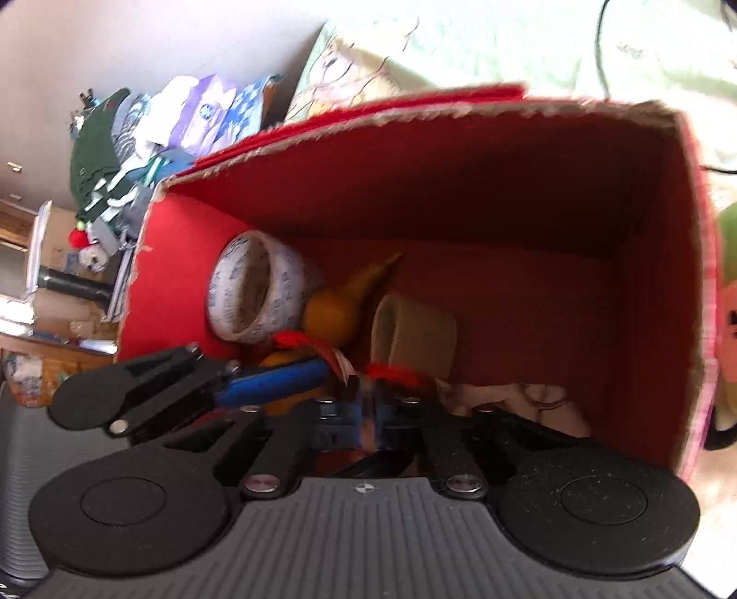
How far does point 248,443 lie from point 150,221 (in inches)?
7.85

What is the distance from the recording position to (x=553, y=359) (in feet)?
0.562

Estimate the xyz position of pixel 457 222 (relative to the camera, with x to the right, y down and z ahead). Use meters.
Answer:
(0.050, -0.042, 0.183)

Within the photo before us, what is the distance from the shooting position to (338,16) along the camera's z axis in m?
0.378

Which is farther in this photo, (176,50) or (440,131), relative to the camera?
(176,50)

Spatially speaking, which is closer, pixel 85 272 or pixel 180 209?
pixel 180 209

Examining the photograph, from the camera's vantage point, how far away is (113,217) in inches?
19.06

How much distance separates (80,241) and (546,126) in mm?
1003

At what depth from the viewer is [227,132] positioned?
45.5cm

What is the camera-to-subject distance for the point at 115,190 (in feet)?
1.549

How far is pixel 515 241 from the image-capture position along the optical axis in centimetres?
18.6

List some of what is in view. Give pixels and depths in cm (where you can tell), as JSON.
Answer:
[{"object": "yellow gourd", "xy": [332, 314], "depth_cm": 21.9}, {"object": "red cardboard box", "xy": [184, 258], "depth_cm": 23.3}, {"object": "tape roll", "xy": [258, 290]}, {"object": "tan cup", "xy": [415, 337], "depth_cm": 17.9}]

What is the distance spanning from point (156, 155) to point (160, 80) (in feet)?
0.742

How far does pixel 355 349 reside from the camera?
235 mm

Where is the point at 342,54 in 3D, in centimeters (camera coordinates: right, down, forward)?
(-3.1, -29.8, 34.1)

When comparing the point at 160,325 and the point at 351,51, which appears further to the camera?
the point at 351,51

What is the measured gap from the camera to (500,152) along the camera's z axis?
0.349 ft

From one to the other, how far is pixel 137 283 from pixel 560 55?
1.239 feet
